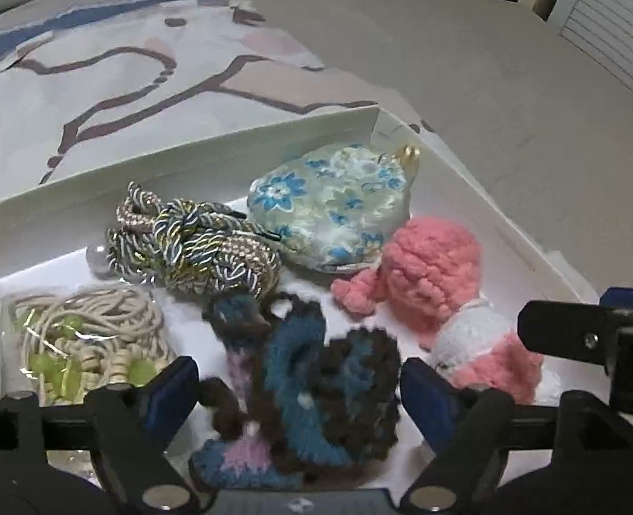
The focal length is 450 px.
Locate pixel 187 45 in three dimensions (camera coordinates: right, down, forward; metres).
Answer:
(-0.121, -0.202, 0.382)

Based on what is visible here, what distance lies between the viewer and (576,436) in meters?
0.073

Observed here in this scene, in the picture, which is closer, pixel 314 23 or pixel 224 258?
pixel 224 258

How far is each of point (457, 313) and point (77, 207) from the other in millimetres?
195

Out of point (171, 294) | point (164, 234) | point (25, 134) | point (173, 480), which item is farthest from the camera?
point (25, 134)

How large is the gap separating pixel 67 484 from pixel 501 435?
0.080 m

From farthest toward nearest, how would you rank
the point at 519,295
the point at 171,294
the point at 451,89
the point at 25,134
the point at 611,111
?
the point at 611,111, the point at 451,89, the point at 25,134, the point at 519,295, the point at 171,294

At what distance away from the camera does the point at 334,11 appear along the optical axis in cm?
55.7

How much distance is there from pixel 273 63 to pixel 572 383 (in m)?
0.345

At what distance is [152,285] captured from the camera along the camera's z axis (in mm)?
203

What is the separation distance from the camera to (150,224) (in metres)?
0.199

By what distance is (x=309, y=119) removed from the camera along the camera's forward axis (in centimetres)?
27.0

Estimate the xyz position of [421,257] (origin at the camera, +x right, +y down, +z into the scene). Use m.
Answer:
(0.048, 0.000, 0.203)

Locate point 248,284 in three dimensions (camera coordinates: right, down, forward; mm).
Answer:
(-31, 12, 202)

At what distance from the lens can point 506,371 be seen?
0.569 feet

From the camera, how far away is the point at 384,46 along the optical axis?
1.699ft

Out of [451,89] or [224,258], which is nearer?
[224,258]

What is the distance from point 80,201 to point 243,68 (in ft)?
0.720

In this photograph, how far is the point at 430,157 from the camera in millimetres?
275

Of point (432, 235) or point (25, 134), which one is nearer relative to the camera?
point (432, 235)

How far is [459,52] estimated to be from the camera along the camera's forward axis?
56.9 centimetres

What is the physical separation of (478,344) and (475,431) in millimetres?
109

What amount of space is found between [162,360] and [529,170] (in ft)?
1.304
